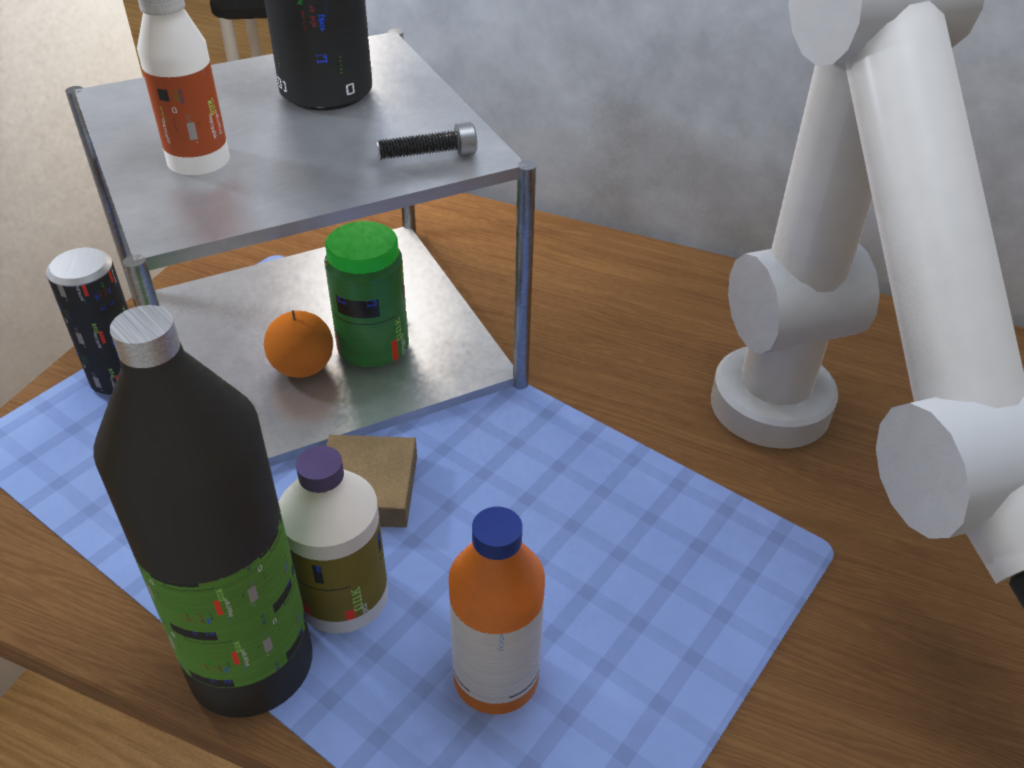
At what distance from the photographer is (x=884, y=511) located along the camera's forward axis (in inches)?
31.20

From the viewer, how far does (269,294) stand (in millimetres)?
975

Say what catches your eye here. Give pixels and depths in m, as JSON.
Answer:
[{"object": "bottle", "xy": [496, 615], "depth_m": 0.572}]

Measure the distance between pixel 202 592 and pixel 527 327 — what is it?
391 millimetres

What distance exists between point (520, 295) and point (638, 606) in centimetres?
27.8

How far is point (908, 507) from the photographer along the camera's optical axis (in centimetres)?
58.7

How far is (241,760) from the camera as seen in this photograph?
25.27 inches

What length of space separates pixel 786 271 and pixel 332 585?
42.1cm

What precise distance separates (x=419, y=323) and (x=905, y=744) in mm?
559

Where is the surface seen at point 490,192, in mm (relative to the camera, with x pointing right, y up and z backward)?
(-26, 231, -1142)

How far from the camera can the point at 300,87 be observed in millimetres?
781

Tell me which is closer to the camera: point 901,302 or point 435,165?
point 901,302

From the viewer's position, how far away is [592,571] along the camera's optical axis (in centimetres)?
74.1

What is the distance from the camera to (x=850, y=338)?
37.69 inches

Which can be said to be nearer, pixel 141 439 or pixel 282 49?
pixel 141 439

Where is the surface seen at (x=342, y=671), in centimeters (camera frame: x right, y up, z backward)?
(-12.1, -20.5, -67.4)

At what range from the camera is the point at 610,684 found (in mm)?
670

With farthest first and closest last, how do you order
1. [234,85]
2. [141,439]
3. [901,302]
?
[234,85]
[901,302]
[141,439]
